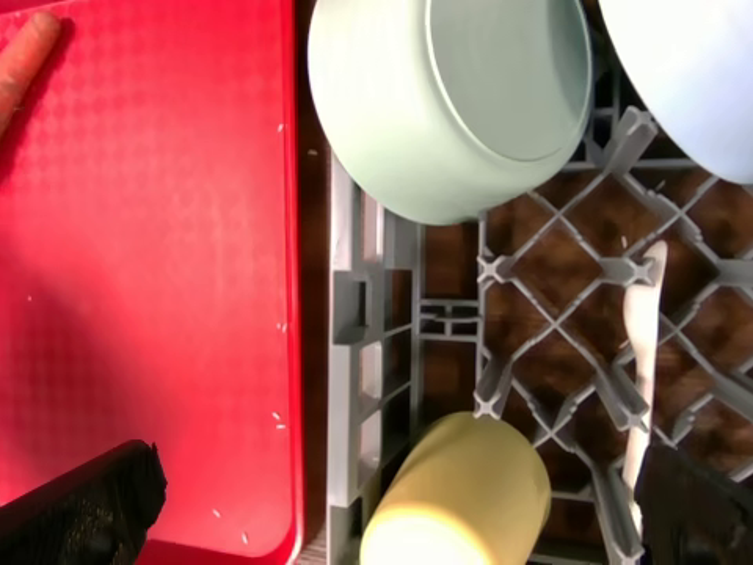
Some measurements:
What is the two-direction offset between the gripper axis and the light blue bowl @ column 749, row 79?
[A] 0.103 m left and 0.064 m up [B] 0.103 m right and 0.064 m up [C] 0.103 m left and 0.064 m down [D] 0.103 m right and 0.064 m down
=> B
Sideways and up-down adjustment to point the claw at the yellow cup @ column 458, row 495?
[A] 0.024 m right and 0.086 m down [B] 0.024 m left and 0.086 m down [C] 0.024 m left and 0.086 m up [D] 0.024 m right and 0.086 m up
=> A
If I wanted my jaws lined up with the mint-green bowl @ column 447, row 102, how far would I slide sideways (metres)?
=> 0.016 m right.
Up or down from the gripper's aim in the wrist cam: how far to the mint-green bowl @ column 447, row 102?
[A] 0.056 m up [B] 0.056 m down
=> A
Going 0.041 m along the direction the fingers point: short of the mint-green bowl @ column 447, row 102 still?
[A] Yes [B] No
=> A
